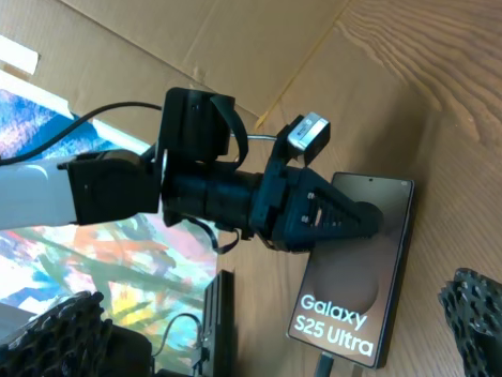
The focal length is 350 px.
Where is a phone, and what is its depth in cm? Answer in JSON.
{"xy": [344, 313], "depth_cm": 29.5}
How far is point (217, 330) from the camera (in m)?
0.48
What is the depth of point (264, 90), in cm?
80.3
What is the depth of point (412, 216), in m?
0.30
